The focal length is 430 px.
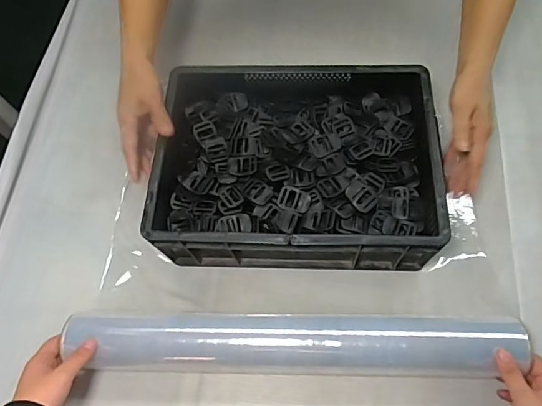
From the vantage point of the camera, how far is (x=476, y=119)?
481 mm

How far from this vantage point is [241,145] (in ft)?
1.816

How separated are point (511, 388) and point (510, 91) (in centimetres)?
43.7

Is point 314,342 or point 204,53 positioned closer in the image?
point 314,342

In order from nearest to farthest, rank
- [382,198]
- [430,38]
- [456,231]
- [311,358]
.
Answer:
1. [311,358]
2. [382,198]
3. [456,231]
4. [430,38]

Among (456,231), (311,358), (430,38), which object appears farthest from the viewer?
(430,38)

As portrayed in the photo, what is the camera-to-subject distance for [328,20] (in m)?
0.750

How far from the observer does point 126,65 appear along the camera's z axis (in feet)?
1.734

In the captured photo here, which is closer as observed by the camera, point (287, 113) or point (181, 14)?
point (287, 113)

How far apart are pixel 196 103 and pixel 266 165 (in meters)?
0.137

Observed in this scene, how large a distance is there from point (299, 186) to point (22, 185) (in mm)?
414

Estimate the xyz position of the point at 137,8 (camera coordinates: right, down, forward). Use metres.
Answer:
(-0.161, -0.236, 0.528)

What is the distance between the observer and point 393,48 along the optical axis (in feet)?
2.418

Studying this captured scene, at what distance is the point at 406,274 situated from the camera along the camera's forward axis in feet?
1.802

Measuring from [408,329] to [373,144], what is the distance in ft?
0.739

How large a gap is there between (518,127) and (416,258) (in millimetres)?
263

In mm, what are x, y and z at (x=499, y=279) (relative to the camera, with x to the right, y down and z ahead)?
(287, 96, 533)

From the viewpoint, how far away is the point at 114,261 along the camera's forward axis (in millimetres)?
584

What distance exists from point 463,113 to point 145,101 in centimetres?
36.4

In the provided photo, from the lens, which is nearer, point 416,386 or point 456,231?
point 416,386

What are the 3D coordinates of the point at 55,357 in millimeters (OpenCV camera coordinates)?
(-233, 167, 476)

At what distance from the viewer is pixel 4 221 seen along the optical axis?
619 millimetres

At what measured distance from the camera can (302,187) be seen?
522 millimetres
